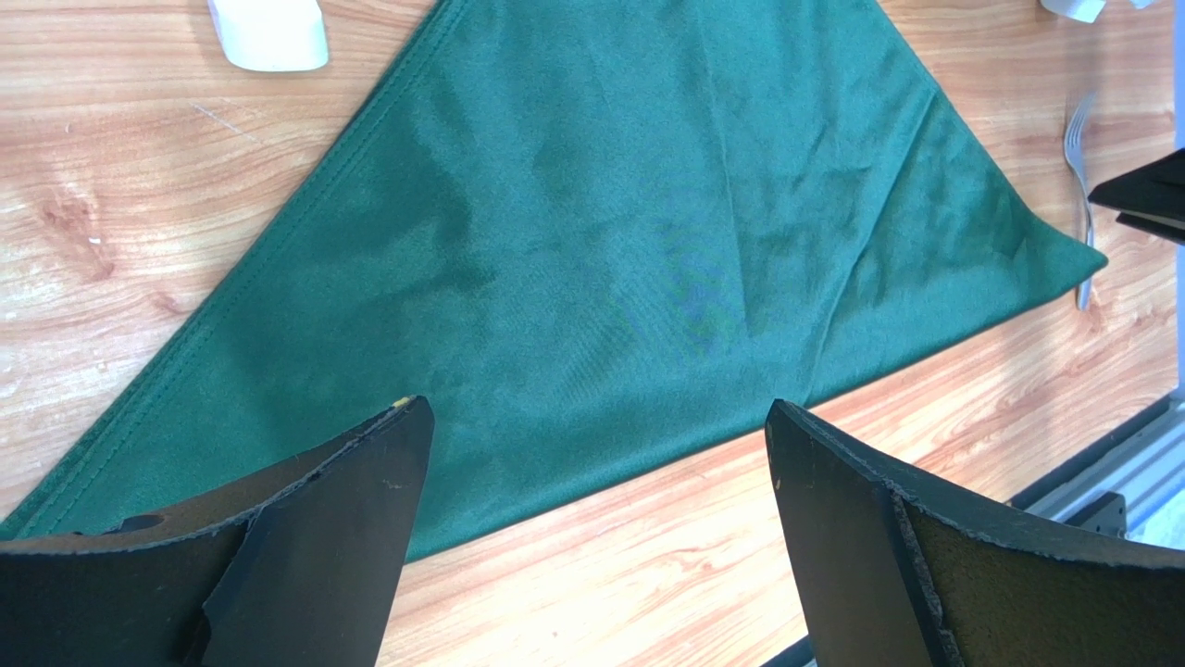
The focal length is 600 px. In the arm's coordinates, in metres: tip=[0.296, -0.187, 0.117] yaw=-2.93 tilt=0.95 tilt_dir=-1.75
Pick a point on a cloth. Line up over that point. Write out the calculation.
Cloth: pixel (655, 214)
Spot straight below the gripper: (475, 378)
Error right in the image ~ 0.084 m
Error up in the image ~ 0.074 m
Image right, in the arm's axes = (cos(yaw), sin(yaw)) = (cos(-2.93), sin(-2.93)) = (-0.978, -0.210)
Image up, in the arm's axes = (-sin(yaw), cos(yaw)) = (0.210, -0.978)
Move = error right * image right + error up * image up = 0.084 * (-0.978, -0.210) + 0.074 * (0.210, -0.978) = (-0.067, -0.090) m
Goal = tip + move = (0.296, -0.187) + (-0.067, -0.090) = (0.229, -0.277) m
Length of the move = sqrt((-0.067)**2 + (-0.090)**2) = 0.112 m
Lined up already (within 0.02 m)? 0.112 >= 0.02, so no
